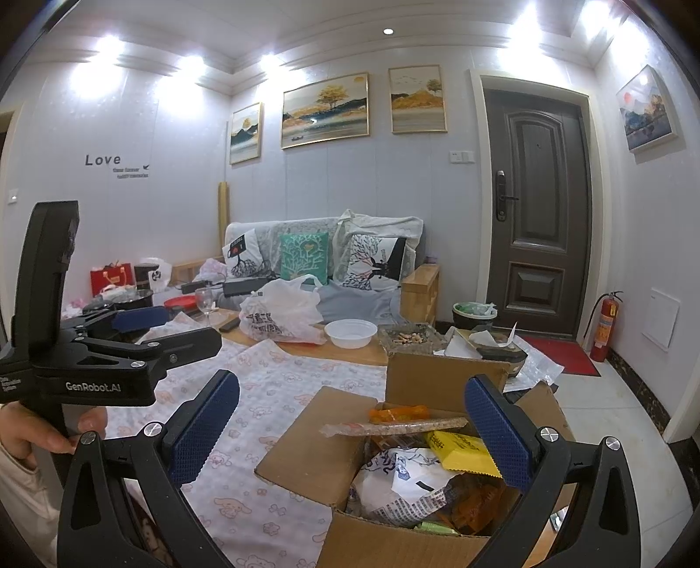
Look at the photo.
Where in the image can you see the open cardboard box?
column 315, row 458
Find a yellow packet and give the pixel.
column 463, row 450
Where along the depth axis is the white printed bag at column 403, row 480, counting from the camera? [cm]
Roughly 16.0 centimeters.
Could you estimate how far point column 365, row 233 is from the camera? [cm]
Looks like 179.4 centimeters.
